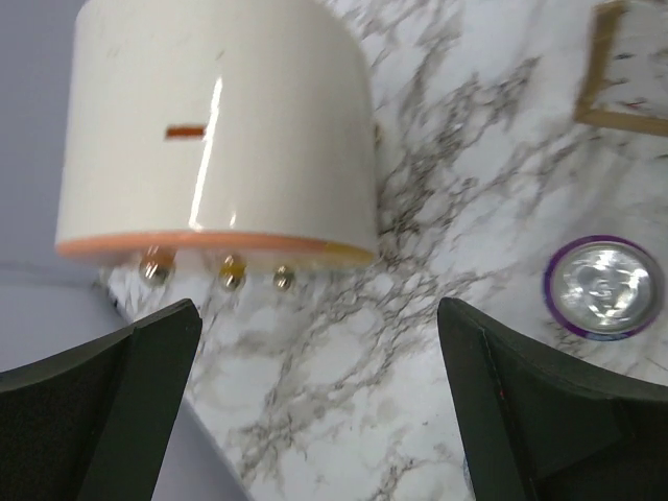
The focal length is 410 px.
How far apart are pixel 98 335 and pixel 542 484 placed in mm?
642

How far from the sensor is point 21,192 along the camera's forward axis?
1.653ft

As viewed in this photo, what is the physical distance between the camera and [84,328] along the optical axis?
579 millimetres

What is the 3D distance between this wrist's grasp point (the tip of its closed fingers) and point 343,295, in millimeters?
292

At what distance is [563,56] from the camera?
359 mm

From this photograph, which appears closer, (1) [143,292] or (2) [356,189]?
(2) [356,189]

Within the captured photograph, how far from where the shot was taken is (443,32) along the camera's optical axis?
0.411 meters

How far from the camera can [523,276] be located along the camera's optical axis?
0.360 metres

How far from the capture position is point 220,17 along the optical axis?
0.768ft

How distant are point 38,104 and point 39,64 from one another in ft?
0.149

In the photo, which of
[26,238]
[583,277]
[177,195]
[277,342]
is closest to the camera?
[177,195]

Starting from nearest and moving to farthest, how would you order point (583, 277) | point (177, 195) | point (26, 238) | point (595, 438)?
point (595, 438)
point (177, 195)
point (583, 277)
point (26, 238)

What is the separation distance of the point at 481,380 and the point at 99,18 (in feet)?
0.984

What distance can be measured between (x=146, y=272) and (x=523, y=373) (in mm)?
244

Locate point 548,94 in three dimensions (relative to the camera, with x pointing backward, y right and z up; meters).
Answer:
(-0.362, 0.188, 0.144)

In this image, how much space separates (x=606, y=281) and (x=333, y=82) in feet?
0.692

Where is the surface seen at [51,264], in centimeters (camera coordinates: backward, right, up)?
(-59.5, -42.1, -1.3)

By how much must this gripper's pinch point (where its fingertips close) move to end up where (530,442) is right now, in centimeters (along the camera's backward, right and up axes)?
(6.9, 4.5, -1.8)

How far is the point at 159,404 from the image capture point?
0.378 feet

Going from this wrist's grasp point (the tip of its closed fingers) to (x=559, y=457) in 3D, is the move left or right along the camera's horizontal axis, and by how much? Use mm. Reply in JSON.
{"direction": "right", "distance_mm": 45}

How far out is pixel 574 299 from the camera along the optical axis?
0.243 metres

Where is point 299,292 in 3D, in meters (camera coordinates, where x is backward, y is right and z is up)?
(-0.465, -0.044, -0.042)

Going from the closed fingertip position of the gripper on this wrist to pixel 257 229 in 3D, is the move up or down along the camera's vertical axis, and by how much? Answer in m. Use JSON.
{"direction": "up", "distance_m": 0.033}

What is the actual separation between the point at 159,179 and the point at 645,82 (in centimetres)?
32.0

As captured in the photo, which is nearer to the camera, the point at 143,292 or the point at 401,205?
the point at 401,205

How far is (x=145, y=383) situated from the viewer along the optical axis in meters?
0.107

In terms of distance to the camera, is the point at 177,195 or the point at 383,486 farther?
the point at 383,486
